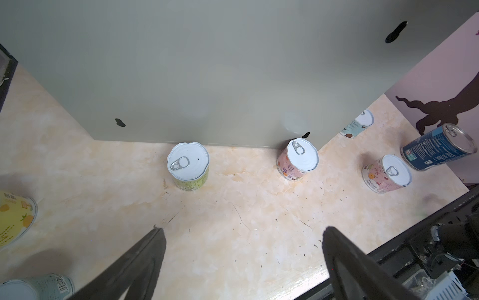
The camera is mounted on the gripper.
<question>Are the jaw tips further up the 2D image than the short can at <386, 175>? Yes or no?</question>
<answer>No</answer>
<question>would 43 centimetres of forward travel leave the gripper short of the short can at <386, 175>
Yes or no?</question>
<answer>No</answer>
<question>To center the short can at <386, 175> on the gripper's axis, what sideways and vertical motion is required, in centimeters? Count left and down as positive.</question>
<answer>-33.7, 14.9</answer>
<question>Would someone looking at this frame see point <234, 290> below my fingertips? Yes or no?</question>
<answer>Yes</answer>
